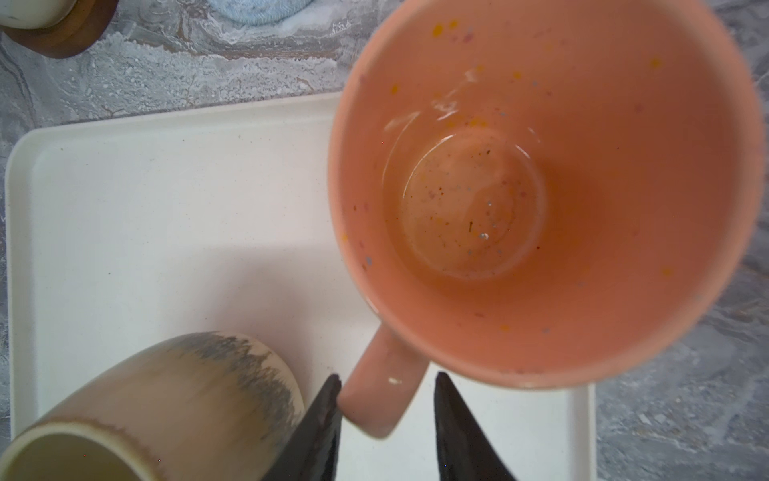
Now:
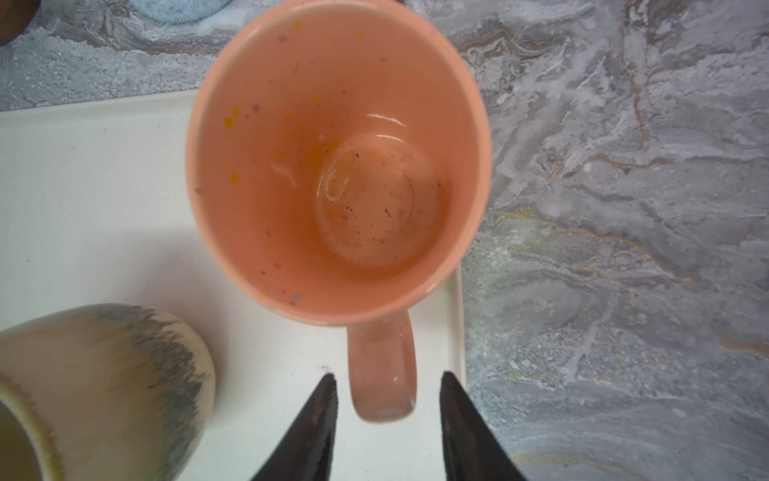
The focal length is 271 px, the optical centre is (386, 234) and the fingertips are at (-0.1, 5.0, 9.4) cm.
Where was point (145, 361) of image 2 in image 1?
[254, 407]
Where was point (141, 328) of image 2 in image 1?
[244, 367]
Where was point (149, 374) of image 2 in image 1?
[260, 423]
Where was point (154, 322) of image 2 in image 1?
[253, 357]
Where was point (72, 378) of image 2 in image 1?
[195, 435]
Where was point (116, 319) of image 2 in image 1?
[220, 358]
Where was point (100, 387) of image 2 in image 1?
[220, 444]
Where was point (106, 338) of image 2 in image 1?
[216, 383]
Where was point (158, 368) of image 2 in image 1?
[267, 414]
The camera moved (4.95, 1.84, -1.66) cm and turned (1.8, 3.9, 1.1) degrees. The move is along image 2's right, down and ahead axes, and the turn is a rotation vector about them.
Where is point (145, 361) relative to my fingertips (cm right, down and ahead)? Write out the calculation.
In image 1: (254, 407)
Lens distortion: small
With the camera's turn undone = (254, 407) rotated by (-1.8, -3.9, -1.1) degrees = (231, 429)
Disparity in x = 231 - 145 = 86 px
Pixels from centre = 231 - 386 = -155 px
Depth = (focal length * move right - pixels from centre * move ahead) / disparity = (271 * 4.95 - (-155) * (-1.66)) / 86 = (1341.45 - 257.3) / 86 = 1084.15 / 86 = 12.6 cm
Right of the camera ~ -11.3 cm
Down from the camera ~ 5.6 cm
From the fingertips = (right, down, depth) - fingertips = (-11.3, 5.6, 12.6) - (-0.1, 5.0, 9.4) = (-11.2, 0.6, 3.2) cm
Is that point where the fingertips would close? no
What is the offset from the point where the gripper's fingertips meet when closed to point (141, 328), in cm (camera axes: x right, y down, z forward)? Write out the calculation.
In image 1: (244, 367)
Lens distortion: small
With the camera's turn undone = (244, 367) rotated by (-1.8, -3.9, -1.1) degrees = (220, 386)
Disparity in x = 220 - 141 = 79 px
Pixels from centre = 220 - 386 = -166 px
Depth = (focal length * move right - pixels from centre * move ahead) / disparity = (271 * 4.95 - (-166) * (-1.66)) / 79 = (1341.45 - 275.56) / 79 = 1065.89 / 79 = 13.5 cm
Right of the camera ~ -12.3 cm
Down from the camera ~ 4.4 cm
From the fingertips = (right, down, depth) - fingertips = (-12.3, 4.4, 13.5) - (-0.1, 5.0, 9.4) = (-12.2, -0.6, 4.1) cm
Is that point where the fingertips would close? no
